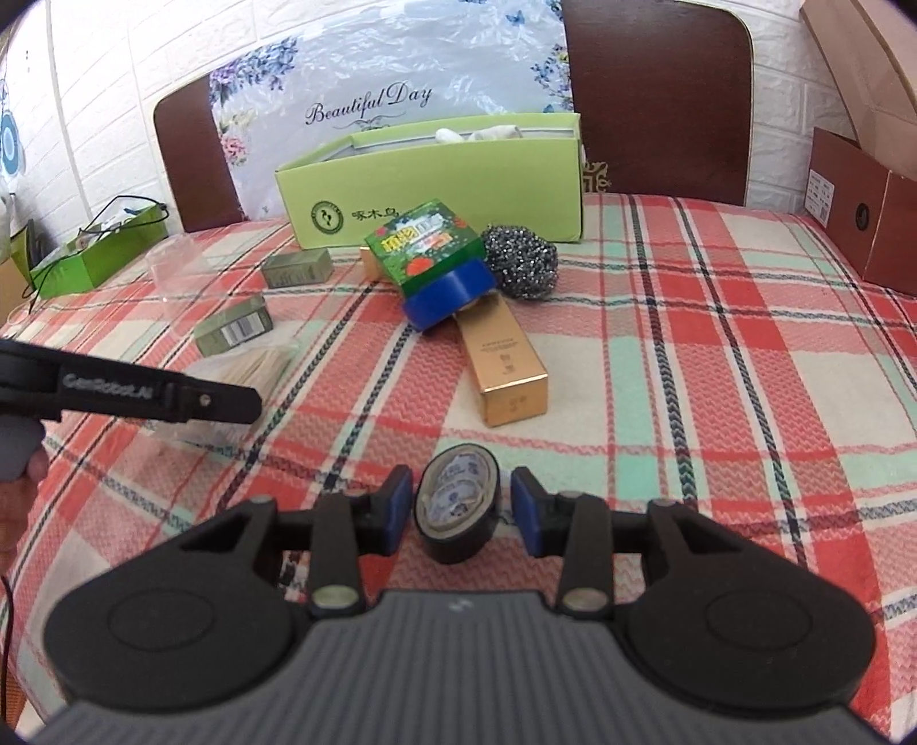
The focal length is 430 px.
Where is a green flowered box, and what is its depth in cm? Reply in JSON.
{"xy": [428, 242], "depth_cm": 26.7}
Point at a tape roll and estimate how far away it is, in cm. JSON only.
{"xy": [469, 280], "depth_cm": 23.2}
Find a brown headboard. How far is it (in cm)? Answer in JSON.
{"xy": [660, 73], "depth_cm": 33.3}
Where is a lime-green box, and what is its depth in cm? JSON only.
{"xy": [364, 179], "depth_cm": 33.7}
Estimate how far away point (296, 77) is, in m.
0.415
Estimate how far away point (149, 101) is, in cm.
47.3
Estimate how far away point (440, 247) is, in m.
0.261
